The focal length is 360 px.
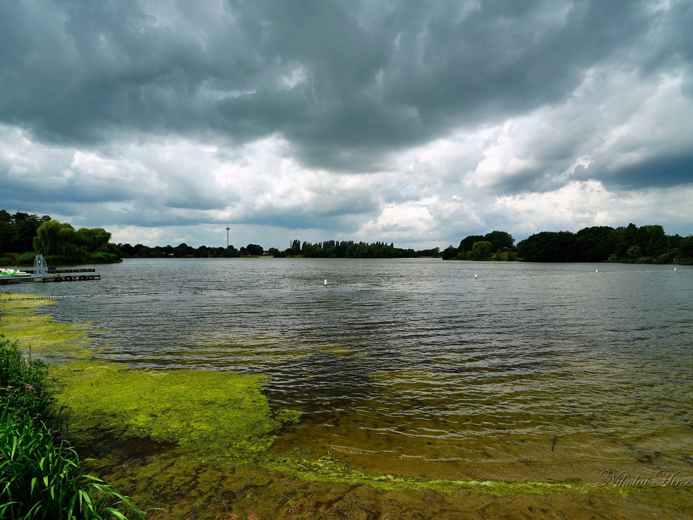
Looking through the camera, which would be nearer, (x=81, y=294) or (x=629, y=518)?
(x=629, y=518)

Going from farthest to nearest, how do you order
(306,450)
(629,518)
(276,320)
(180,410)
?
(276,320) > (180,410) > (306,450) > (629,518)

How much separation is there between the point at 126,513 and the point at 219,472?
159 centimetres

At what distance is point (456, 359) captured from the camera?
46.4 feet

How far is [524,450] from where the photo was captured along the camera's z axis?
7.25 m

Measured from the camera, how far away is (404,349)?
15.8 metres

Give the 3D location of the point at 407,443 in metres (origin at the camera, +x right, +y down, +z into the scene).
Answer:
(1.28, 3.83, 7.53)

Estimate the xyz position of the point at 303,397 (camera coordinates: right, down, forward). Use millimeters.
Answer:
(-1195, 3866, 10106)

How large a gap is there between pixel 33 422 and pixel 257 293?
3588cm

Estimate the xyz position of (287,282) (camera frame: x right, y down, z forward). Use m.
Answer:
(-9.80, 3.90, 59.92)

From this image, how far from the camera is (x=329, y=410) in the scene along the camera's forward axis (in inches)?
361

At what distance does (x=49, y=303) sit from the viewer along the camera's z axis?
32443 mm

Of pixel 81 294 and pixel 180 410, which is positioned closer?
pixel 180 410

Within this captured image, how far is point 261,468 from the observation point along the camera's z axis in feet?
21.3

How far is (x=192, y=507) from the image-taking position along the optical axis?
17.3 feet

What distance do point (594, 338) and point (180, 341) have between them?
66.9ft

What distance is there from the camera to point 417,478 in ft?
20.5

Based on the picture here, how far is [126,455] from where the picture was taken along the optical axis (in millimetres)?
6828

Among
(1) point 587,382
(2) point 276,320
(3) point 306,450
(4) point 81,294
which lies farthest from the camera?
(4) point 81,294

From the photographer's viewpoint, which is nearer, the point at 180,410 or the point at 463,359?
the point at 180,410

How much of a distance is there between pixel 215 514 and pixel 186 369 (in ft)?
27.8

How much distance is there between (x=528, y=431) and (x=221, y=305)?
27857 millimetres

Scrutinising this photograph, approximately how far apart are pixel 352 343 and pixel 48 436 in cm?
1213
